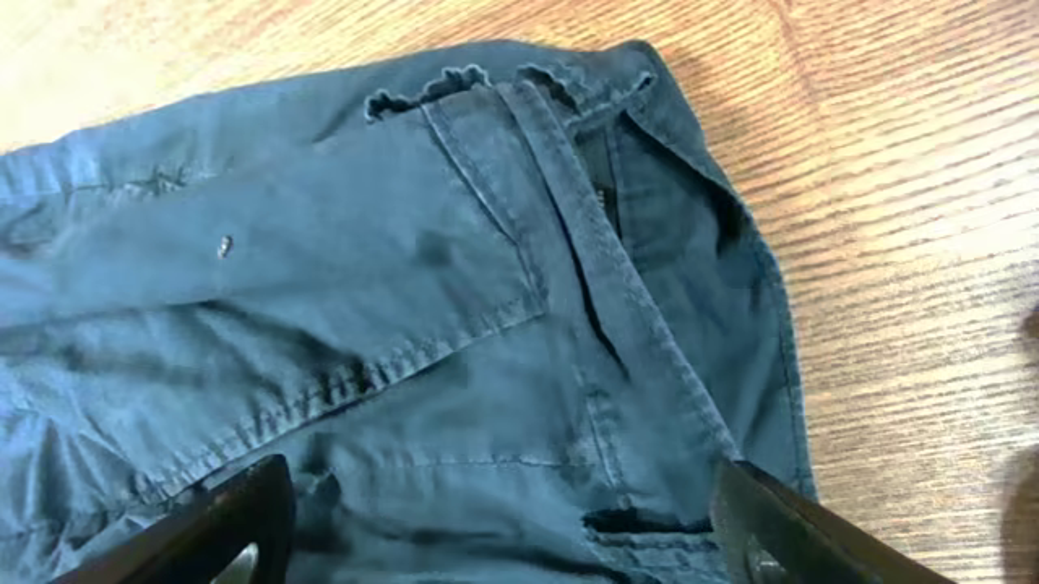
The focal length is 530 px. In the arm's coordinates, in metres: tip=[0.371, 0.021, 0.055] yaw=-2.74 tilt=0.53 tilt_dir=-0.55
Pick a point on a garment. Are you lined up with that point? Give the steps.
Garment: pixel (401, 270)
Going straight down, the gripper lands at: (587, 405)
Offset right in the picture: about -0.037 m
Offset up in the picture: about 0.039 m
Picture right, in the arm's axes = (cos(yaw), sin(yaw)) = (cos(-2.74), sin(-2.74)) = (-0.920, -0.391)
Picture up, in the arm's axes = (-sin(yaw), cos(yaw)) = (0.391, -0.920)
Move = offset right * picture right + offset up * picture up = -0.037 * (-0.920, -0.391) + 0.039 * (0.391, -0.920) = (0.049, -0.021) m
Target = tip + move = (0.371, 0.021) + (0.049, -0.021) = (0.420, 0.000) m
Length of the move = sqrt(0.049^2 + (-0.021)^2) = 0.053 m
Lined up (within 0.02 m)? 0.053 >= 0.02, so no
